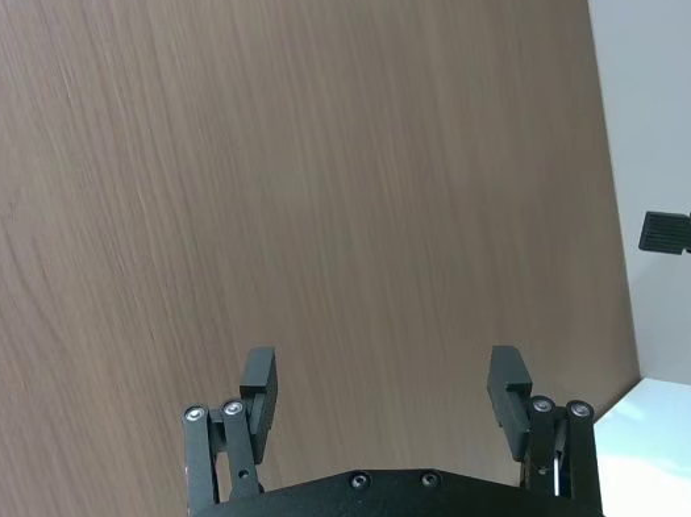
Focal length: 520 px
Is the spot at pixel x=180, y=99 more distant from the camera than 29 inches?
No

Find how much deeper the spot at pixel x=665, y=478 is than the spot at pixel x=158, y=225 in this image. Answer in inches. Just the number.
7.3

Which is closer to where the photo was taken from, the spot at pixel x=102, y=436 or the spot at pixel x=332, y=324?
spot at pixel x=102, y=436

